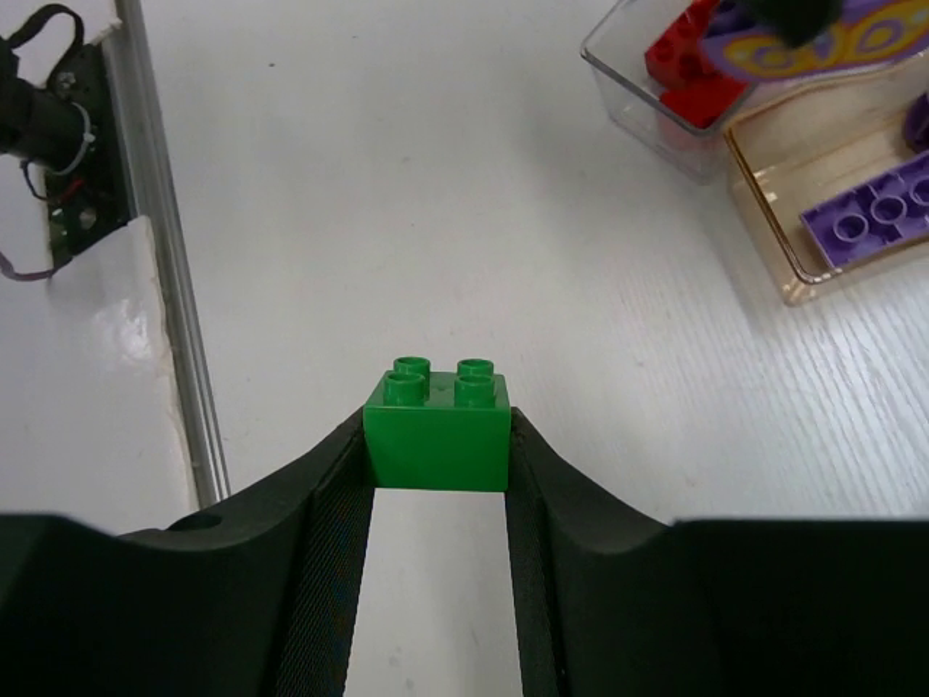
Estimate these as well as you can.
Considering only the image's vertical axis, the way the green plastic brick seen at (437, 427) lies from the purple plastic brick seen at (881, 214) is down.
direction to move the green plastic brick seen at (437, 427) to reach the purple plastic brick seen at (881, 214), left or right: right
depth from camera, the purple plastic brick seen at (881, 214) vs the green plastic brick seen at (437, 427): farther
